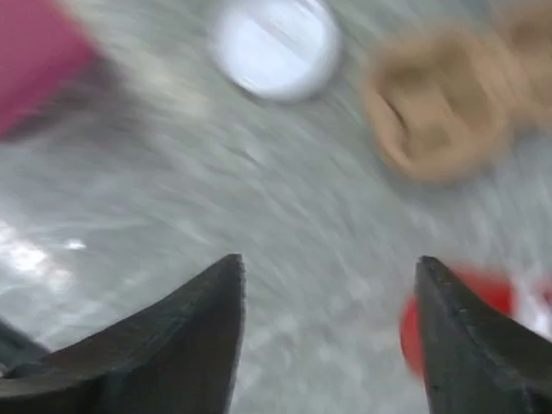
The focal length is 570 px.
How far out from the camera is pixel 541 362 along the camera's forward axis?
7.4cm

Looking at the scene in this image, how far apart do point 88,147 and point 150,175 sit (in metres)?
0.050

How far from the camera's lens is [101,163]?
44.6cm

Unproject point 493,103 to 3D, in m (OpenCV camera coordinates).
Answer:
(0.161, -0.077, 0.402)

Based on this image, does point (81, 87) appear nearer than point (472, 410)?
No

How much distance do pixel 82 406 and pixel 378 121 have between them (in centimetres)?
35.4

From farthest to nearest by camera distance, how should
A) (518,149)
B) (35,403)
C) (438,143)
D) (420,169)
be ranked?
(518,149) > (438,143) > (420,169) > (35,403)

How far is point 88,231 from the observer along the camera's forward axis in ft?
1.460

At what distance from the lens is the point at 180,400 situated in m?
0.094

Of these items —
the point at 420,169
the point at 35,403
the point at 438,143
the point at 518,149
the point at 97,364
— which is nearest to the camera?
the point at 35,403

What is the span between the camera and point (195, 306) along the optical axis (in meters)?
0.106

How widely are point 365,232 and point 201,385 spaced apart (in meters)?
0.358

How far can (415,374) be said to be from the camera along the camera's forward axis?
447 mm

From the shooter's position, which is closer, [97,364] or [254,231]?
[97,364]

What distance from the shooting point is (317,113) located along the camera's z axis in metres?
0.453

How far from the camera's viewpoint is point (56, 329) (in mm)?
443

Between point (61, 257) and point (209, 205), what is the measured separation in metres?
0.114

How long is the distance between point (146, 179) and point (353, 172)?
0.161m

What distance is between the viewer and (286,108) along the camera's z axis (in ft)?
1.483

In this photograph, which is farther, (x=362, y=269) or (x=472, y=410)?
(x=362, y=269)

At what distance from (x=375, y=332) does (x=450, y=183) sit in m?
0.136

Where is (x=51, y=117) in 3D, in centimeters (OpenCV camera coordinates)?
(-16.6, -6.7, 44.5)

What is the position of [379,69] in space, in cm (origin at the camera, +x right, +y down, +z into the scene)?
(7.4, -9.8, 39.7)
